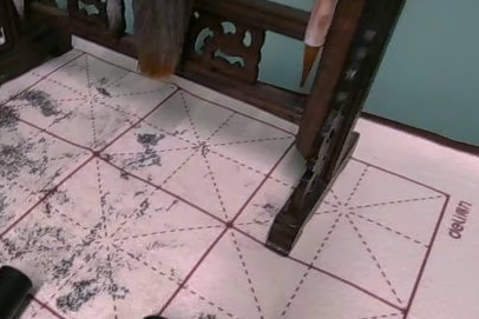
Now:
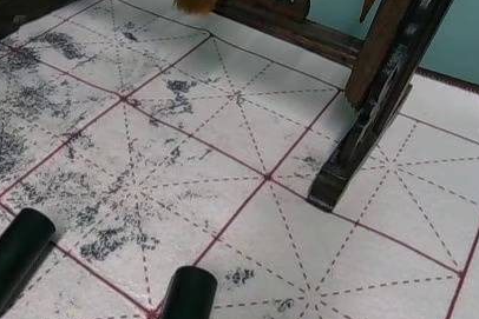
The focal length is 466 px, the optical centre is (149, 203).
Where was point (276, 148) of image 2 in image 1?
[238, 197]
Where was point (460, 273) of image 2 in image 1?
[404, 310]
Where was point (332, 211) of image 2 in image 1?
[288, 255]
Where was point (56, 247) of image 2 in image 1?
[33, 300]
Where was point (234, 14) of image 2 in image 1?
[193, 77]
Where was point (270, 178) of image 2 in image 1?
[232, 225]
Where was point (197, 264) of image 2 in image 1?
[163, 311]
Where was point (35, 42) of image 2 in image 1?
[15, 101]
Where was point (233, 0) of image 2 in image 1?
[191, 65]
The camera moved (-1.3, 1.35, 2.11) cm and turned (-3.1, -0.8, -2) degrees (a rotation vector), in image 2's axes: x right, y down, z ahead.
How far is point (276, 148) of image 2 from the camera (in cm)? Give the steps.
Same point in image 1: (238, 197)
Lens distortion: small
With the camera's turn undone = (238, 197) rotated by (3.1, 0.8, 2) degrees = (246, 175)
Parallax in x = 246 - 276 = -30 px
Pixels from centre = 246 - 149 = 97 px
Depth = (focal length * move right - pixels from centre * move ahead) / parallax = (466 * (-1.3) - 97 * 2.11) / (-30) = (-605.8 - 204.67) / (-30) = -810.47 / (-30) = 27.0 cm
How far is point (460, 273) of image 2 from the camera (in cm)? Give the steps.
Same point in image 1: (404, 310)
Lens distortion: small
With the camera's turn undone = (404, 310) rotated by (3.1, 0.8, 2) degrees = (406, 293)
Parallax in x = 406 - 460 = -54 px
Pixels from centre = 406 - 149 = 257 px
Depth = (focal length * move right - pixels from centre * move ahead) / parallax = (466 * (-1.3) - 257 * 2.11) / (-54) = (-605.8 - 542.27) / (-54) = -1148.07 / (-54) = 21.3 cm
